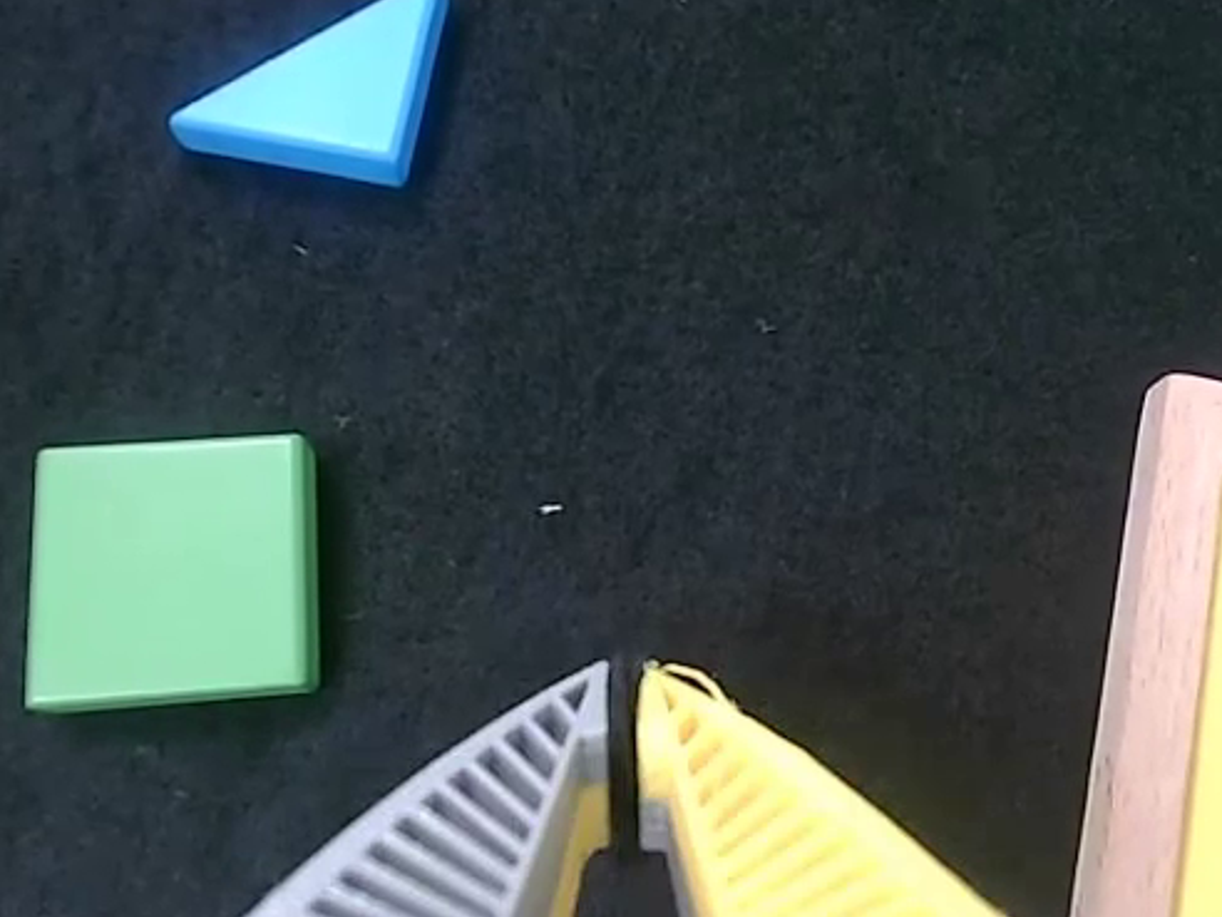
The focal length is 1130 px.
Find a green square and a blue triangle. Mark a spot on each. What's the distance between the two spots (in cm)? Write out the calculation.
Green square: pixel (175, 550), depth ≈ 15.2 cm
Blue triangle: pixel (336, 105), depth ≈ 17.1 cm
Gap in the image plane ≈ 6.8 cm
Depth gap = 17.1 - 15.2 = 1.9 cm
Distance = √(gap in the image plane² + depth gap²) = √(6.8² + 1.9²) = 7.1 cm
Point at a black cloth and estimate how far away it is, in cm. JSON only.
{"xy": [793, 259], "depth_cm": 17.6}
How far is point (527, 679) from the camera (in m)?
0.16
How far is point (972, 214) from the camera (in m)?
0.18
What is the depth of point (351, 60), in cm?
17.3
